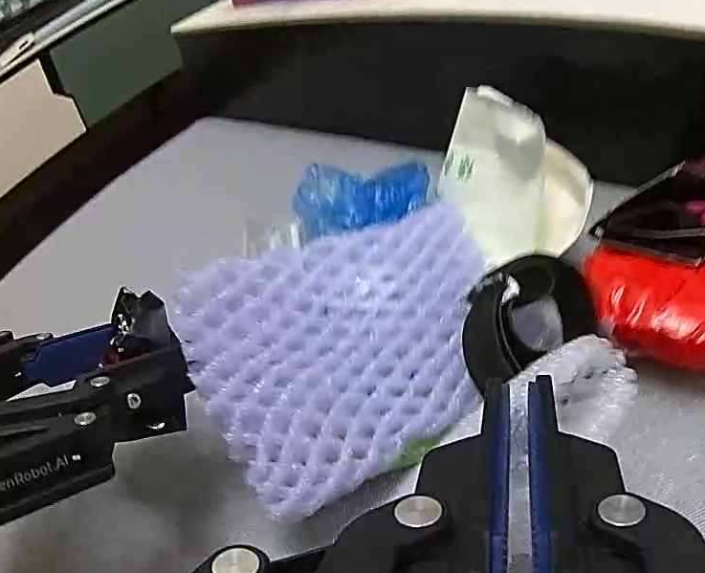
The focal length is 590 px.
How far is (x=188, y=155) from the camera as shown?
1.690ft

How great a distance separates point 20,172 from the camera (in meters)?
1.197

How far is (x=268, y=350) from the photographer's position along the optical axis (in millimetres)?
213

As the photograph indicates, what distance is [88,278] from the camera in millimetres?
414

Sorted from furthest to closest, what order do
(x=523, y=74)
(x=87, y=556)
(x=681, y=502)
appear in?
(x=523, y=74), (x=87, y=556), (x=681, y=502)

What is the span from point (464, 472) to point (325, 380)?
12.1 cm

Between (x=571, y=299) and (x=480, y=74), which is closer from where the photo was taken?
(x=571, y=299)

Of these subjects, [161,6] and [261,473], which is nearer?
[261,473]

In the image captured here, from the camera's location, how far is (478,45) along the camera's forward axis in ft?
0.984

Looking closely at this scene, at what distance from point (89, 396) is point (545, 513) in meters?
0.142

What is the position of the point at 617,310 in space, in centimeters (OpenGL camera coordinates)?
(9.6, -0.9, -19.9)

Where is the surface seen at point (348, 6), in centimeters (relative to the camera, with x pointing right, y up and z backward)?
(-1.1, 18.8, -36.9)

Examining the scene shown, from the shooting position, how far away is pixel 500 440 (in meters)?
0.097

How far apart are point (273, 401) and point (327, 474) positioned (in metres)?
0.031

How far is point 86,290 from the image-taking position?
40.5 centimetres

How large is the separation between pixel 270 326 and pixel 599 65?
7.78 inches

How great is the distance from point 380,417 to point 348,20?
269 millimetres

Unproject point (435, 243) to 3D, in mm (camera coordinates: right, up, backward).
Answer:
(35, 18, -247)

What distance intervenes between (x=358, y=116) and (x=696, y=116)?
241 mm

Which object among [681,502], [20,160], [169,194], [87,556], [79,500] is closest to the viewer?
[681,502]

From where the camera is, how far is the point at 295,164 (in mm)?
432

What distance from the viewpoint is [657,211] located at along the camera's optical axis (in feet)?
0.729

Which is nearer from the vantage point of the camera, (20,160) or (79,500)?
(79,500)
